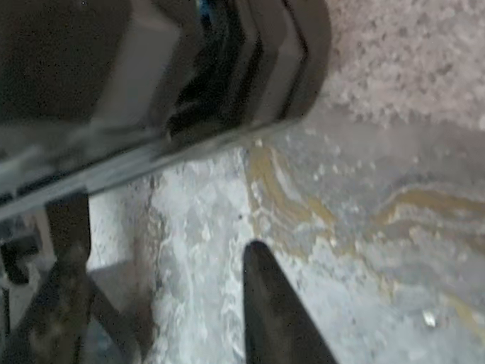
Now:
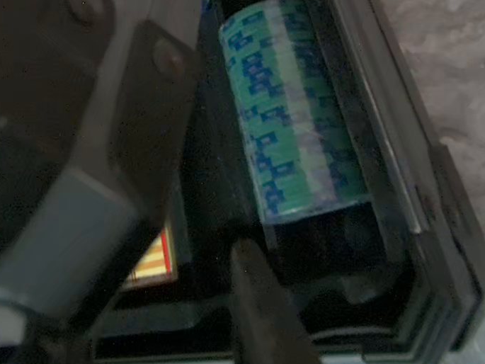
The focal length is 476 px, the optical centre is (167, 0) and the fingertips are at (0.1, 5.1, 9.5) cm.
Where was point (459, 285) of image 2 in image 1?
[276, 35]
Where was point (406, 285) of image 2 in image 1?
[233, 52]
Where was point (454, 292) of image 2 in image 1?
[269, 40]
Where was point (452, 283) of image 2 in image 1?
[264, 30]
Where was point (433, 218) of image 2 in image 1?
out of view
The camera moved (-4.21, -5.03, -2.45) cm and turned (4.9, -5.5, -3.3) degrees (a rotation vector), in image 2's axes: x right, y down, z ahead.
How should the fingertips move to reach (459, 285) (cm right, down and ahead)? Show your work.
In image 1: (276, 35)
Lens distortion: small
With the camera's turn undone = (276, 35) rotated by (-4.9, 5.5, 3.3) degrees = (323, 86)
Shift in y = 86 - 285 = -199 px
Pixels from centre = 86 - 0 = 86 px
Depth = (focal length · move down - pixels from centre · move ahead) / shift = (476 · (-5.03) - 86 · (-2.45)) / (-199) = (-2394.28 - (-210.7)) / (-199) = -2183.58 / (-199) = 11.0 cm
Right of the camera ≈ 6.8 cm
Down from the camera ≈ 6.2 cm
From the fingertips = (right, down, depth) - fingertips = (6.8, 6.2, 11.0) - (0.1, 5.1, 9.5) = (6.7, 1.1, 1.5) cm
If I closed now, would that point be between the fingertips? no
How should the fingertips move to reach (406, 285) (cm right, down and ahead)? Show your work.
In image 1: (233, 52)
Lens distortion: small, but non-square pixels can throw off triangulation
Estimated depth ≈ 12.6 cm
Right of the camera ≈ 6.4 cm
Down from the camera ≈ 7.1 cm
From the fingertips = (right, down, depth) - fingertips = (6.4, 7.1, 12.6) - (0.1, 5.1, 9.5) = (6.3, 2.0, 3.1) cm
If I closed now, would that point be between the fingertips? no
